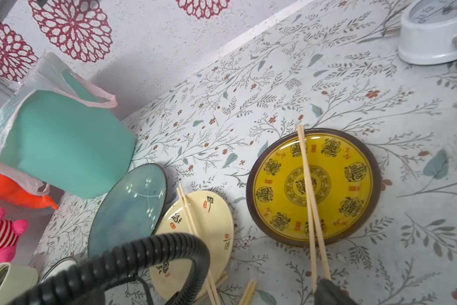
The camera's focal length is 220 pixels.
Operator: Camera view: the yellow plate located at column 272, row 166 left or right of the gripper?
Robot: Right
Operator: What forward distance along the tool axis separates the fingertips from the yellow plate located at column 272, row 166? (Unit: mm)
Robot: Approx. 224 mm
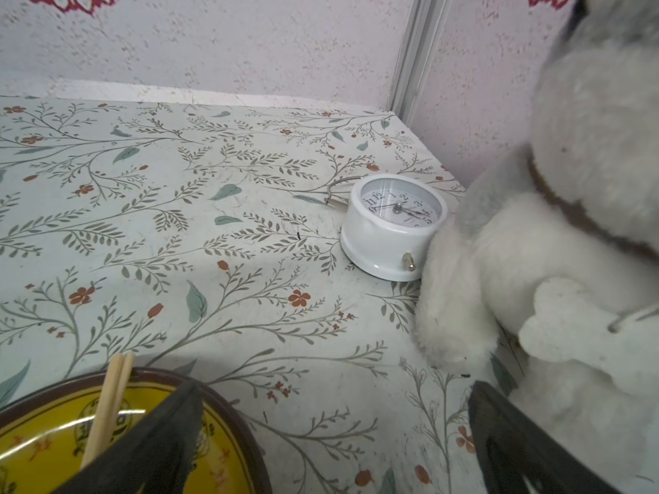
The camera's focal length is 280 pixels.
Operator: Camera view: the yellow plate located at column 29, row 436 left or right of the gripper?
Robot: Left
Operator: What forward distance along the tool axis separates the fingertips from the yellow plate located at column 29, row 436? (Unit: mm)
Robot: Approx. 9 mm
